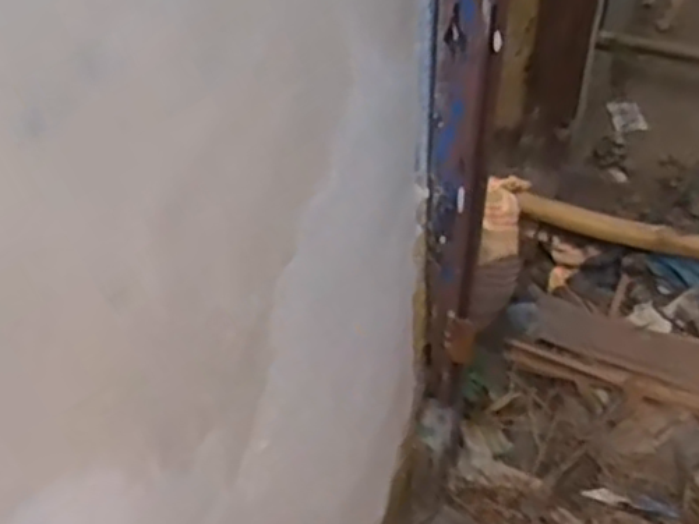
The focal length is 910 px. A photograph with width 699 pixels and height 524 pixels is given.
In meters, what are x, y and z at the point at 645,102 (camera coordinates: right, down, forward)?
(0.806, -0.435, 2.455)

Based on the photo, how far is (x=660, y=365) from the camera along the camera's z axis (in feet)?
6.107

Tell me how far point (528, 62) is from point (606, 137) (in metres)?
0.499

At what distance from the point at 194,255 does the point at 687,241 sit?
1680mm

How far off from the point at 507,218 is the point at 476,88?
84.6 cm

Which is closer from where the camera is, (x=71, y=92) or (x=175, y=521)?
(x=71, y=92)

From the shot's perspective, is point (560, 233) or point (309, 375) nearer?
point (309, 375)

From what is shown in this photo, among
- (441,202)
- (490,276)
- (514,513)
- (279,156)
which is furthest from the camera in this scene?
(490,276)

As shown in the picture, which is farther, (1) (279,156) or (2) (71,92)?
(1) (279,156)

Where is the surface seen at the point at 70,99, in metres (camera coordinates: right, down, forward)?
(-0.120, -0.070, 0.392)

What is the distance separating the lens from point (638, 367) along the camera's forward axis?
6.131ft

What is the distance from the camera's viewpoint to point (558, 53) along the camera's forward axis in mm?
2030

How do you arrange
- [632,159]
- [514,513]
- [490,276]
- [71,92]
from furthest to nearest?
1. [632,159]
2. [490,276]
3. [514,513]
4. [71,92]

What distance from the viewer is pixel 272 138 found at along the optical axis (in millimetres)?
604

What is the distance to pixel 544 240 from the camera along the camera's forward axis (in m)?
2.074

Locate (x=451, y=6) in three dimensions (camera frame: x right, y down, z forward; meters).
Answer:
(0.091, -0.229, 0.811)

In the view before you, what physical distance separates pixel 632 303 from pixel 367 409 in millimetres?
1104

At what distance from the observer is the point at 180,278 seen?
0.553 m

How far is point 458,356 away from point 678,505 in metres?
0.666

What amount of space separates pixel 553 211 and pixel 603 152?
33.4cm

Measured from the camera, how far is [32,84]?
0.368 m

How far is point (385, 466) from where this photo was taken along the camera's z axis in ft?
4.313

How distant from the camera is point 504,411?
173.9 cm
